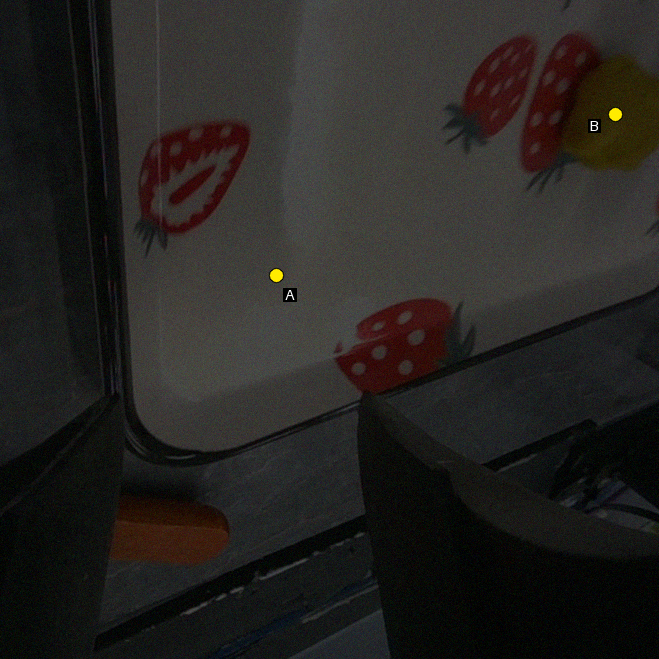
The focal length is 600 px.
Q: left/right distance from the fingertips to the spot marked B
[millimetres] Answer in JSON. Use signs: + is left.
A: {"left_mm": -145}
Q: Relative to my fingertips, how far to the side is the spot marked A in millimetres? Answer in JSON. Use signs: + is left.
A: {"left_mm": -12}
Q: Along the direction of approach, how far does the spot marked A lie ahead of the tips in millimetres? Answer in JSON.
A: {"result_mm": 68}
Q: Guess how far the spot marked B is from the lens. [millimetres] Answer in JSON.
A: {"result_mm": 230}
